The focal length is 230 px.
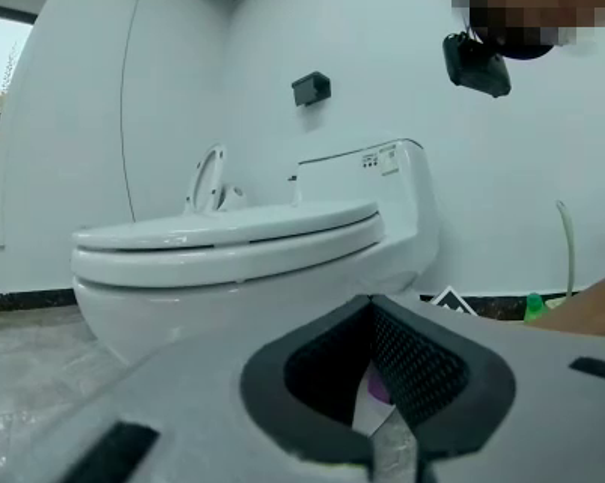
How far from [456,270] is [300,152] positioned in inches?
35.72

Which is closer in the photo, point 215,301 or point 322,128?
point 215,301

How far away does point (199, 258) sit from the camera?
0.620 ft

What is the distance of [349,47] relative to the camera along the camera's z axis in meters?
0.820

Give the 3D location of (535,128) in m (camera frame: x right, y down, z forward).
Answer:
(0.715, -0.323, 0.406)

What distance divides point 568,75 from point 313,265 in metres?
0.961

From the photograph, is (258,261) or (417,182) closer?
(258,261)

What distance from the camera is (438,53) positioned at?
559mm

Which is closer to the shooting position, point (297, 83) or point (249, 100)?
point (297, 83)

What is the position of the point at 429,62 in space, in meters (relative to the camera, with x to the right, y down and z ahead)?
(0.457, -0.679, 0.593)

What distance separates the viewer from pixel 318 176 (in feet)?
2.127

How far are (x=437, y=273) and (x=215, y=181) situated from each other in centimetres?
98.5

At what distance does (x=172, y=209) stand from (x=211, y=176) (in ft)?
2.250

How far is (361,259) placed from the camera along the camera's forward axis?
298 mm

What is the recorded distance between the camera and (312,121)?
1.038m

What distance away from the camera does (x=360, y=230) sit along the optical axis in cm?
29.5

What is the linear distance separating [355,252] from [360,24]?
3.792 feet

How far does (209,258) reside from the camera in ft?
0.627

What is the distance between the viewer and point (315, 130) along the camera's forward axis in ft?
3.390

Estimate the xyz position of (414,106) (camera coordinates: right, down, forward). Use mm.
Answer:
(407, -506, 677)

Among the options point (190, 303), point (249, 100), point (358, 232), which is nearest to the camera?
point (190, 303)

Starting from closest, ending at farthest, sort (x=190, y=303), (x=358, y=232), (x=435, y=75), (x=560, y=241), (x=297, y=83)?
(x=190, y=303)
(x=358, y=232)
(x=560, y=241)
(x=435, y=75)
(x=297, y=83)

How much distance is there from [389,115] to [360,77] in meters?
0.255
